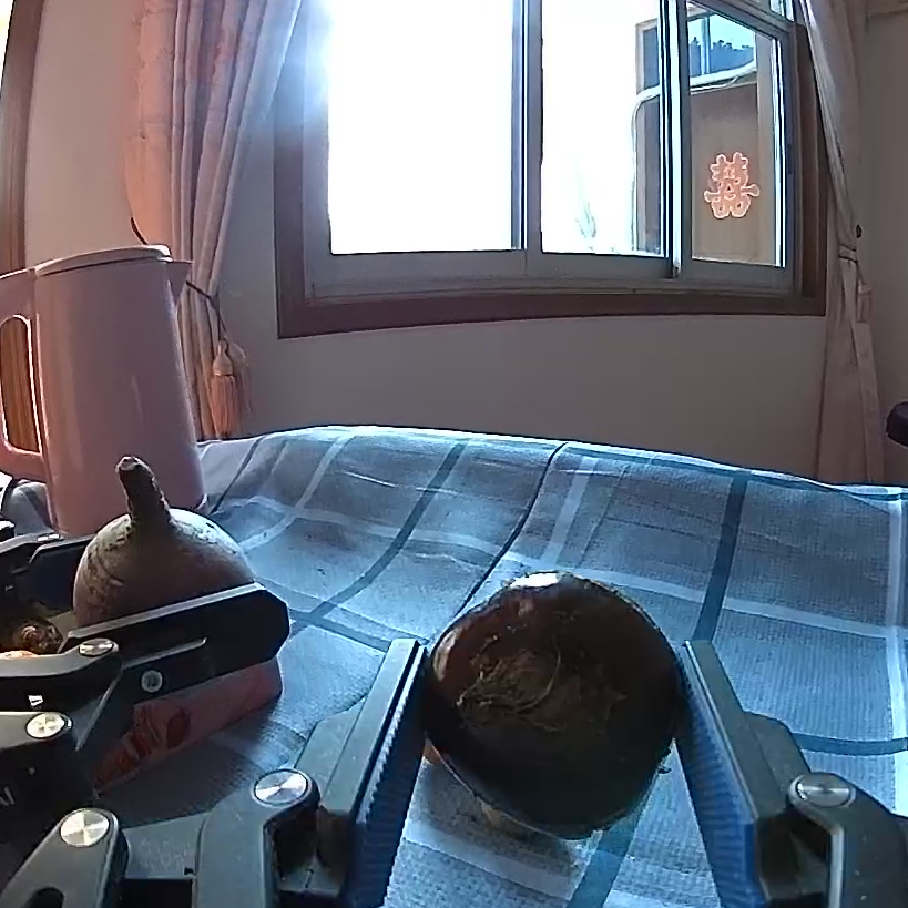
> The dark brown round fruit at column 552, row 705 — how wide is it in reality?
1.6 in
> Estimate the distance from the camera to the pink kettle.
17.0 in
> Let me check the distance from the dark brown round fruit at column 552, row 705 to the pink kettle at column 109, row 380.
18.9 in
